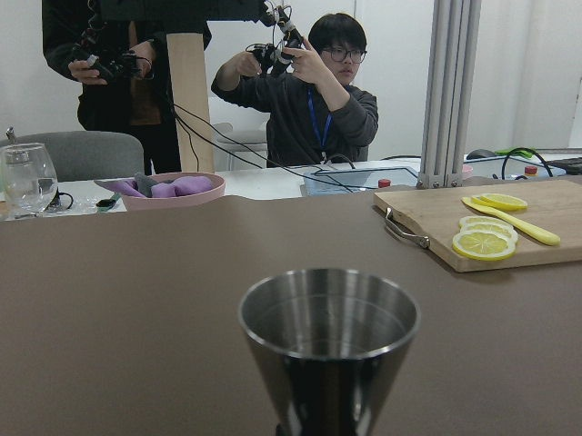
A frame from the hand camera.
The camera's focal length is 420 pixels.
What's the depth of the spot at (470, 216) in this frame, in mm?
around 513 mm
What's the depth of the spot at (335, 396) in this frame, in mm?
around 137 mm
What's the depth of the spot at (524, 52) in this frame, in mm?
around 2397 mm
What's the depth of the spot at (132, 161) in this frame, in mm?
around 1276 mm
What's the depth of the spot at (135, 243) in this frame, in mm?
around 512 mm
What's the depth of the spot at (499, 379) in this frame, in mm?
around 278 mm
